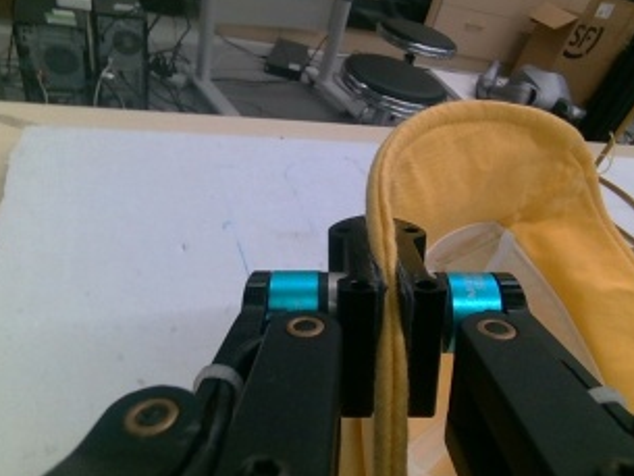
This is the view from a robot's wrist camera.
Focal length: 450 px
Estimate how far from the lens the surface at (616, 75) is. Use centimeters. around 129.5 cm
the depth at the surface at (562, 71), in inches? around 106.2 in
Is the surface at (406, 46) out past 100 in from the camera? no
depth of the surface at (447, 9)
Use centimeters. around 264.2 cm
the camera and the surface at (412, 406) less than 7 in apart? yes
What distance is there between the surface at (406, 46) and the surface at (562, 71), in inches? around 64.1 in
